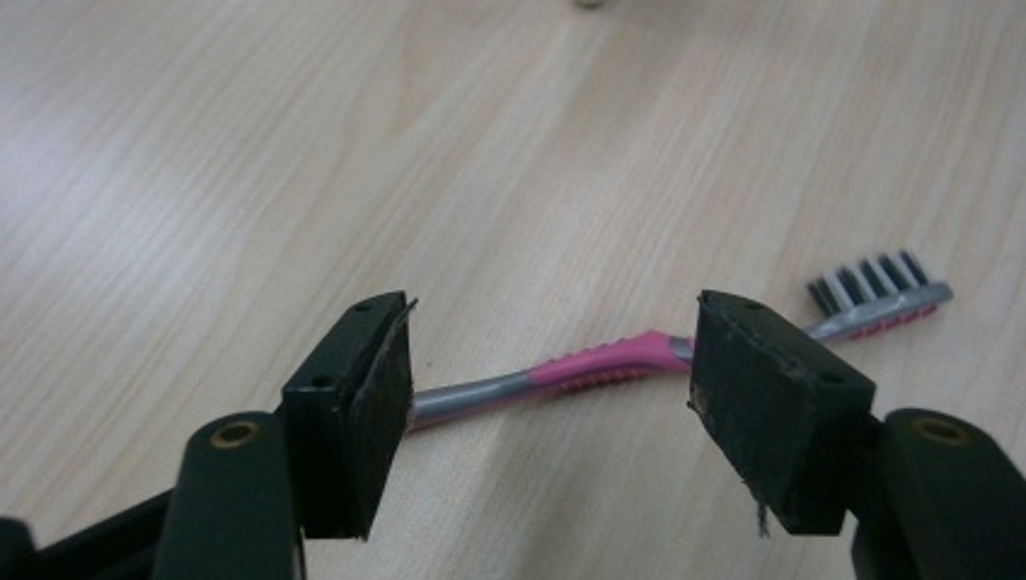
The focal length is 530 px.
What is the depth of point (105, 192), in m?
0.208
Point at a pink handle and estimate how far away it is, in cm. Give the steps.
Pixel: (635, 356)
Opposite edges: (539, 366), (672, 351)
Apparent size = √((672 − 539)² + (366 − 351)²) = 134 px
True size ≈ 3.4 cm
Depth = focal length × true size ÷ apparent size = 530 × 3.4 ÷ 134 = 13.4 cm
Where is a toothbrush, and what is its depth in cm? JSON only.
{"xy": [882, 293], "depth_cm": 13.7}
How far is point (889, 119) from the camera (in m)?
0.159
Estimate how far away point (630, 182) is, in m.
0.166
